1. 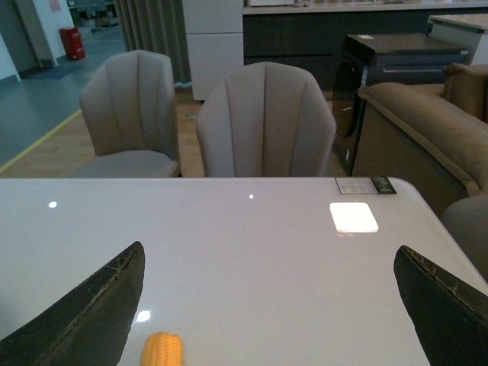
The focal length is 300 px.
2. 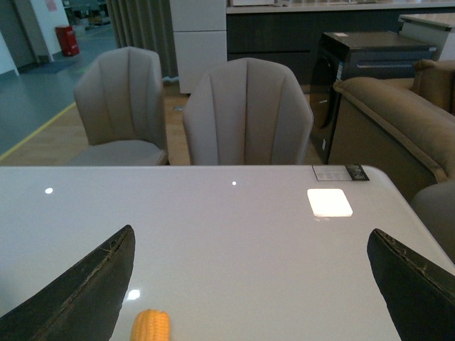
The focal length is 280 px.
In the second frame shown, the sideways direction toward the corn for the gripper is left.
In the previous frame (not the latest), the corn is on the left.
